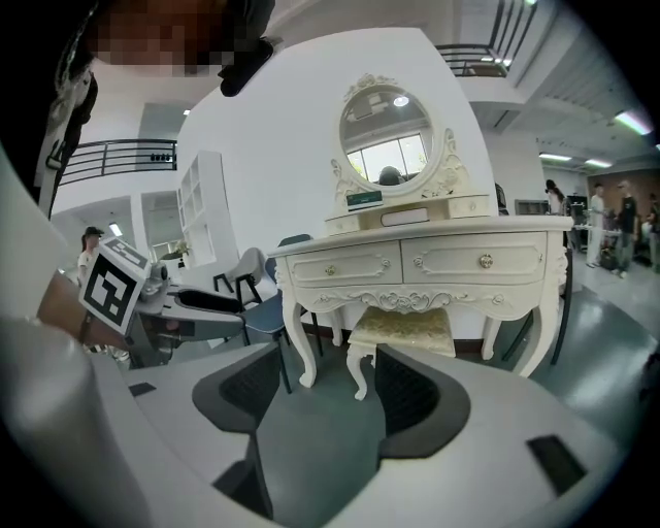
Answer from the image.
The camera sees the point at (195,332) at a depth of 5.0 in.
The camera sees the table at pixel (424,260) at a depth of 10.3 in.
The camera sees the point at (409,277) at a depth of 11.1 in.
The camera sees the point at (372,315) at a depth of 17.5 in.
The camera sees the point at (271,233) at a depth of 33.7 in.
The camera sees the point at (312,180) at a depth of 26.1 in.
